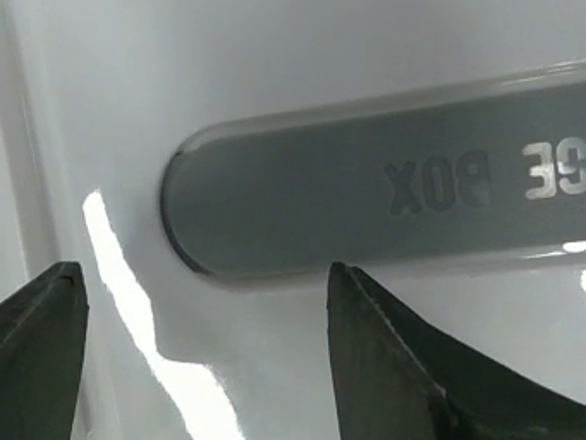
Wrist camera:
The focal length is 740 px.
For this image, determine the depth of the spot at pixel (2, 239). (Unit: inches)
6.6
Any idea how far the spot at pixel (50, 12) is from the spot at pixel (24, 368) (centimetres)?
8.9
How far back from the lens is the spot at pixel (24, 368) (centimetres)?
9.8
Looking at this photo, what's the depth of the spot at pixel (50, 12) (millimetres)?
155
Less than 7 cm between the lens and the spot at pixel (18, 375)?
Nope
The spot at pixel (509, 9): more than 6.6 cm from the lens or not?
Yep
